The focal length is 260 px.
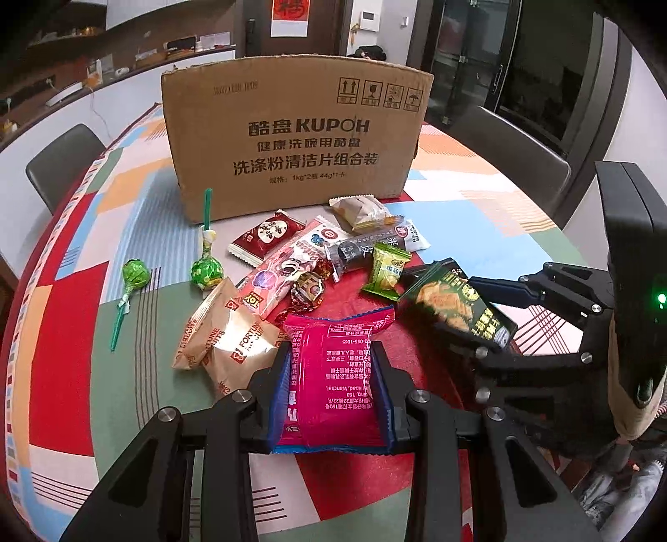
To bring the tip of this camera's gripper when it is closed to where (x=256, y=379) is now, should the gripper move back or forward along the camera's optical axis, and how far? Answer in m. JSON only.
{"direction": "back", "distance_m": 0.043}

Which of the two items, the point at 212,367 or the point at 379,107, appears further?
the point at 379,107

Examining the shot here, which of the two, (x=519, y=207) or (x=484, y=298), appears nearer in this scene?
(x=484, y=298)

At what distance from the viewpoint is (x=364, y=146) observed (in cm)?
20.8

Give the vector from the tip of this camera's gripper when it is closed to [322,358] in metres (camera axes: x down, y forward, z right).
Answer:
(-0.005, -0.032, -0.003)

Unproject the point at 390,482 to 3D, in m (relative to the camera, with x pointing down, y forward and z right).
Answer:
(0.112, 0.111, 0.034)

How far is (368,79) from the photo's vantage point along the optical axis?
15.4 centimetres

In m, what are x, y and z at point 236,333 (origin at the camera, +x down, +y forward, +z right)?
(0.025, 0.123, -0.048)

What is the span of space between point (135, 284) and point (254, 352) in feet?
0.423

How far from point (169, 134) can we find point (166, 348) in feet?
0.523

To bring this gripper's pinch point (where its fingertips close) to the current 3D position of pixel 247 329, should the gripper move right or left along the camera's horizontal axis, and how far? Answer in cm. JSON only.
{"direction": "left", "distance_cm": 4.3}

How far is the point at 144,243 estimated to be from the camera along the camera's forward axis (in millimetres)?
206

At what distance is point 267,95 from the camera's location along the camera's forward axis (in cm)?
14.7

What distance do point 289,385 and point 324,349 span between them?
2.0cm

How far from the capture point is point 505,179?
394 mm

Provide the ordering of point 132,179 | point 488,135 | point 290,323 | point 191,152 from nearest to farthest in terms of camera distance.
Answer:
1. point 290,323
2. point 191,152
3. point 132,179
4. point 488,135

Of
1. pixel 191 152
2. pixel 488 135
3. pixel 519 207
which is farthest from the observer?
pixel 488 135

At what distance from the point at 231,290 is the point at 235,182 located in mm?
109

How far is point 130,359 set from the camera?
0.137m

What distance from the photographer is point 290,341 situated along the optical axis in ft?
0.359

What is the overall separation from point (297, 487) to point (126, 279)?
192mm

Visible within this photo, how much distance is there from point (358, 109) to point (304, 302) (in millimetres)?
161

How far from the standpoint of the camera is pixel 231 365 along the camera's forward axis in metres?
0.117

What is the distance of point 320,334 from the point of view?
10.6 cm

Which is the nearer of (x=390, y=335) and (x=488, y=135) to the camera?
(x=390, y=335)

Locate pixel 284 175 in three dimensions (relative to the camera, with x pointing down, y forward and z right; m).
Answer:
(-0.096, 0.210, -0.041)

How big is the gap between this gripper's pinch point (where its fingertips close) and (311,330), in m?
0.028
